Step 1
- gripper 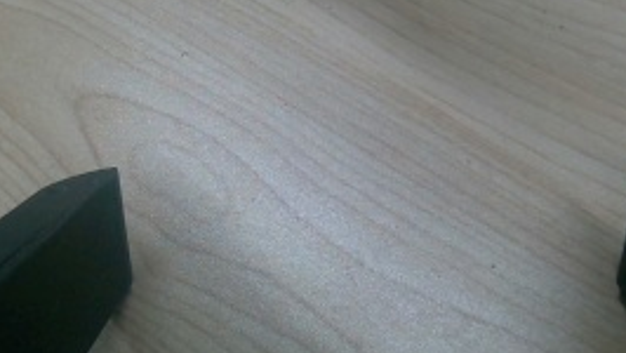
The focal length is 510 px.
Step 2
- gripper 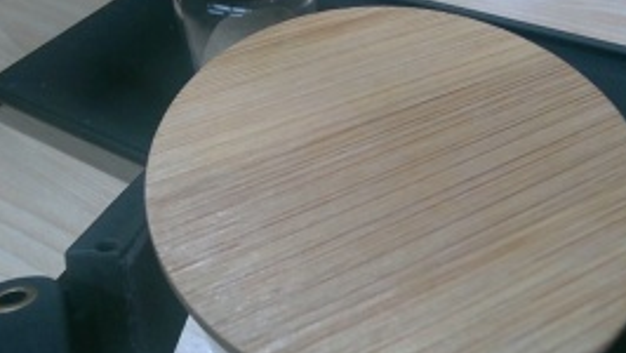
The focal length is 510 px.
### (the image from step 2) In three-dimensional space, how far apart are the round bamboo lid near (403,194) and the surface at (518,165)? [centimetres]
1.8 centimetres.

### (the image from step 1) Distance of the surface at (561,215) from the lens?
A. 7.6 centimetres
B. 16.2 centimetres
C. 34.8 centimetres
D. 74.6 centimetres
A

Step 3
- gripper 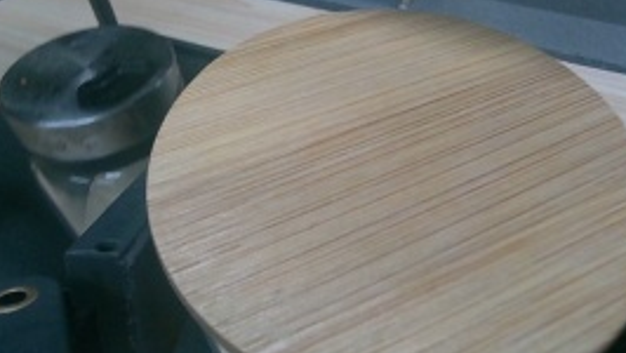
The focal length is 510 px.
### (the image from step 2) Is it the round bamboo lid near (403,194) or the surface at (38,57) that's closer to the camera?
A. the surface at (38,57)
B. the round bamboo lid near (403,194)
B

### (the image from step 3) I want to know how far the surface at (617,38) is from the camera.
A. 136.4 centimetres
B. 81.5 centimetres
A

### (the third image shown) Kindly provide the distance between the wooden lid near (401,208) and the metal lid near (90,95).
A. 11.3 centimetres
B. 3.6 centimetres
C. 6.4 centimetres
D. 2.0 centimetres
A

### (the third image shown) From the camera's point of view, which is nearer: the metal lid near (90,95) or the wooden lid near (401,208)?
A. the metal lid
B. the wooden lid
B

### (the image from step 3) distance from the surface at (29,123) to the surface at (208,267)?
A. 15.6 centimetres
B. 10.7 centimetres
B

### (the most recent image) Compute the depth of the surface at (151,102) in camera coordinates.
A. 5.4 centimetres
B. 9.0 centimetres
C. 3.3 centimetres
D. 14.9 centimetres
D

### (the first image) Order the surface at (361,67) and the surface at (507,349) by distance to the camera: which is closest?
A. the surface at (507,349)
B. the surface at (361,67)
A

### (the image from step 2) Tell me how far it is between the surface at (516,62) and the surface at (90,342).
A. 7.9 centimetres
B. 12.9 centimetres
A

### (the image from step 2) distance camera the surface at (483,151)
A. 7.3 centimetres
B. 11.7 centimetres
A

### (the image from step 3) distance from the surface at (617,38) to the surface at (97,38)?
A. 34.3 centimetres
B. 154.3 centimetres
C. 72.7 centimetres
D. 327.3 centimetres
B

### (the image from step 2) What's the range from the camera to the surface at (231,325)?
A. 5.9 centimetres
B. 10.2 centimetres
A

